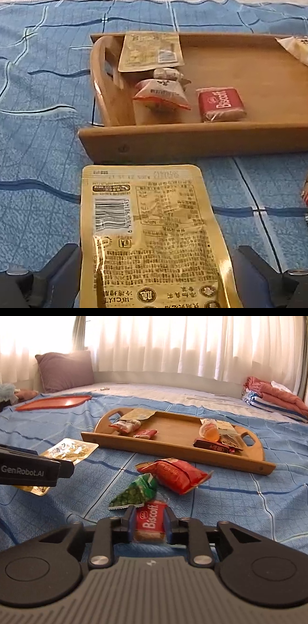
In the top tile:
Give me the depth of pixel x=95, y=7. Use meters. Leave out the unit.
0.70
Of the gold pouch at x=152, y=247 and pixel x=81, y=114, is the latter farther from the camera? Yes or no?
yes
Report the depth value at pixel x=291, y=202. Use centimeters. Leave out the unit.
26
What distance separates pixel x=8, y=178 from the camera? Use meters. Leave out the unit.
0.27
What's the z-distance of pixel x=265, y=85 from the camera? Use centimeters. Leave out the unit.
41
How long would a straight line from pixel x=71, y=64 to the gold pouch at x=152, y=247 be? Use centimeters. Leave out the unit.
33
